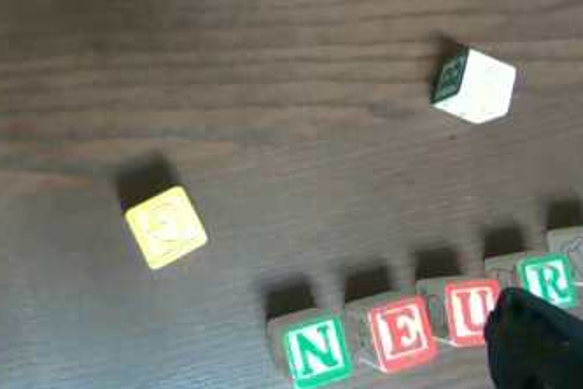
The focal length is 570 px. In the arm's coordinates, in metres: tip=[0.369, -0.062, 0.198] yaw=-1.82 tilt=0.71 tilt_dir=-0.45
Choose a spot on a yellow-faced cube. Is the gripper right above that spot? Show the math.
Yellow-faced cube: pixel (167, 230)
Spot straight below the gripper: (134, 278)
Error right in the image ≈ 0.013 m
Error up in the image ≈ 0.024 m
Image right, in the arm's axes = (cos(yaw), sin(yaw)) = (cos(-1.82), sin(-1.82)) = (-0.247, -0.969)
Image up, in the arm's axes = (-sin(yaw), cos(yaw)) = (0.969, -0.247)
Move = error right × image right + error up × image up = 0.013 × (-0.247, -0.969) + 0.024 × (0.969, -0.247) = (0.020, -0.019) m
Target = tip + move = (0.369, -0.062) + (0.020, -0.019) = (0.389, -0.081) m
Distance to move = √(0.020² + (-0.019)²) = 0.028 m
Lined up (within 0.02 m)? 0.028 ≥ 0.02, so no
